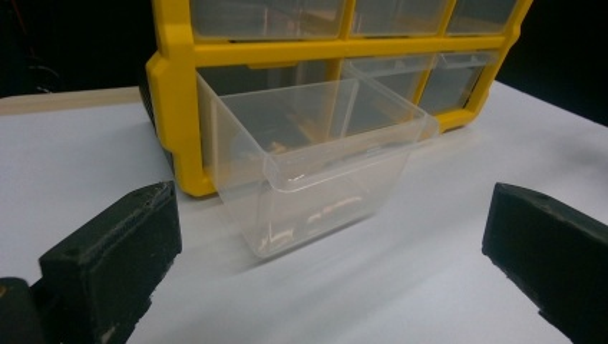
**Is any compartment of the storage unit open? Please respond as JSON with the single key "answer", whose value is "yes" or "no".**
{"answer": "yes"}

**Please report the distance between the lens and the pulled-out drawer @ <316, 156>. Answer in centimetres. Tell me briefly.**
The range from the camera to the pulled-out drawer @ <316, 156> is 14.6 centimetres.

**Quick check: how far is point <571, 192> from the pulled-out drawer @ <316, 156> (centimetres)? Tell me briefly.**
Measured point to point, point <571, 192> and the pulled-out drawer @ <316, 156> are 34.7 centimetres apart.

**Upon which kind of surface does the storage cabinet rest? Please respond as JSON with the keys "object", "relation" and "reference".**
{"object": "storage cabinet", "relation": "on", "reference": "white tabletop"}

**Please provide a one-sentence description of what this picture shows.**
A yellow-framed organizer with clear plastic drawers stands on a white surface with one drawer pulled out, while two dark gripper fingers appear at the left and right edges.

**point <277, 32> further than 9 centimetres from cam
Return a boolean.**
true

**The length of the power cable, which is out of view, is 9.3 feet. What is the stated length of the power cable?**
9.3 feet

